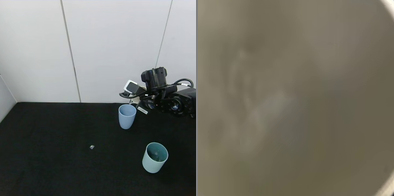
Range to the cream-beige cup near (275, 92) (mm)?
about 120 mm
Depth of the spot at (279, 43) from the viewer (mm)?
about 114 mm
Work out how far the spot at (295, 75) is from the cream-beige cup near (275, 92). [mm]
about 10 mm
Compute the depth of the spot at (307, 2) in camera coordinates. [mm]
about 101 mm
How far is the spot at (295, 75) from me, looking through this camera (mm)?
about 119 mm
What distance separates the spot at (364, 94) from the camera (mm)?
about 101 mm
